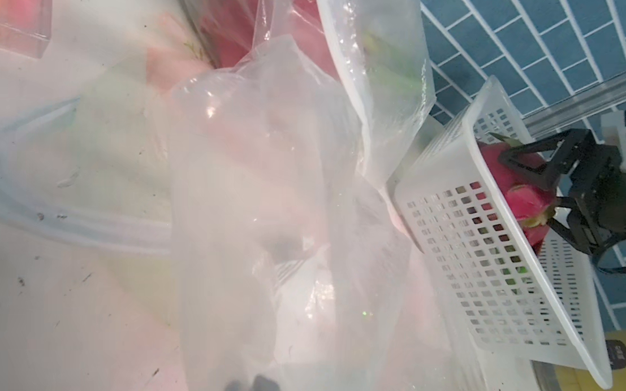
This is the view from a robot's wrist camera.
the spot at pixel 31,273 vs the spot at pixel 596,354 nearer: The spot at pixel 31,273.
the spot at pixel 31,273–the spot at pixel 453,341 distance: 40.3 cm.
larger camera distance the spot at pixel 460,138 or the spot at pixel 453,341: The spot at pixel 453,341.
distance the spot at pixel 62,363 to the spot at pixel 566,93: 85.2 cm.
